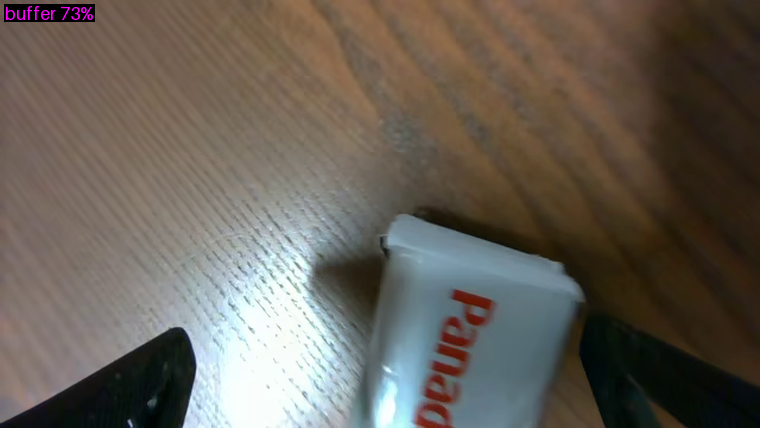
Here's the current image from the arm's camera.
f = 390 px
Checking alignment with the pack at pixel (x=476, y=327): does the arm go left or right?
right
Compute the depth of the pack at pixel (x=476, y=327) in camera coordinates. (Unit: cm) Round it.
9 centimeters
